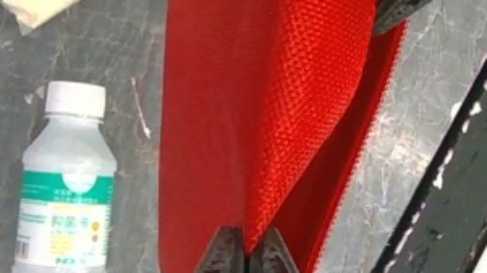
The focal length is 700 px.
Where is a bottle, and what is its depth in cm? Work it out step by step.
Location: (67, 160)
Opposite edges: (22, 181), (112, 189)
Span in pixels = sqrt((112 - 22)^2 + (189 - 181)^2) = 90 px
True span: about 4.3 cm
Distance from the camera = focal length * true span / span in pixels = 700 * 4.3 / 90 = 33.4 cm
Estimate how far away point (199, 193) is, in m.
0.160
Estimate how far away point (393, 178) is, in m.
0.405
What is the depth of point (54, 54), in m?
0.377
